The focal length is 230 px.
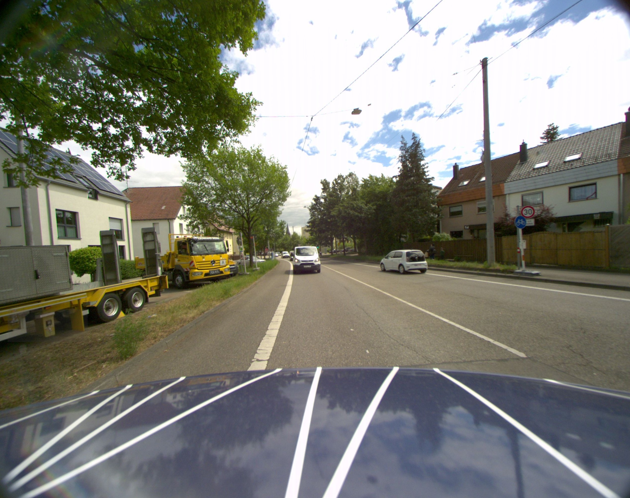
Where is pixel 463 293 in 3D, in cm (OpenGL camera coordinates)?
(540, -160, -807)

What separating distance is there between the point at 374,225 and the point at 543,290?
2165 cm

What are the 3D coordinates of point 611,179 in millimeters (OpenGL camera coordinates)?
(20656, 4859, -15459)

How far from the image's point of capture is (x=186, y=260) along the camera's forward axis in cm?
1154

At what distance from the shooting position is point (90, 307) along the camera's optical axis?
5778mm

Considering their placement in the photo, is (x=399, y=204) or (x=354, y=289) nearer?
(x=354, y=289)

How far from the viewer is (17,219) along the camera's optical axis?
17.1m

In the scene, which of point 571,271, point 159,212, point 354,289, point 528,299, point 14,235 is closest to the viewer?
point 528,299

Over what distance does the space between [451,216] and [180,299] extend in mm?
26045

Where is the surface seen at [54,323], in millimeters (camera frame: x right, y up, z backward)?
(-5758, -1658, -5135)

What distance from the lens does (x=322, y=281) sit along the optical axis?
40.4 feet

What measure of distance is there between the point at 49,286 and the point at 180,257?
7088 mm

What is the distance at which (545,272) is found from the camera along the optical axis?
10938mm

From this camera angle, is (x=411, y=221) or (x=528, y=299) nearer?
(x=528, y=299)

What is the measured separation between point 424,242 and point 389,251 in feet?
15.2

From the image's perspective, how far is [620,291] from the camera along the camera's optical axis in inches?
273

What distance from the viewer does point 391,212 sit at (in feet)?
93.2

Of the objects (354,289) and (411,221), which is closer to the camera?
(354,289)

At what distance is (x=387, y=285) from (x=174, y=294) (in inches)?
399

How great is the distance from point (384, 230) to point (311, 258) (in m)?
20.5

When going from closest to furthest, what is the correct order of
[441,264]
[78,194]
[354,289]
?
[354,289]
[441,264]
[78,194]

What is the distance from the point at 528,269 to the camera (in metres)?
12.0

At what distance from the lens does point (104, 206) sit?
22.3 metres
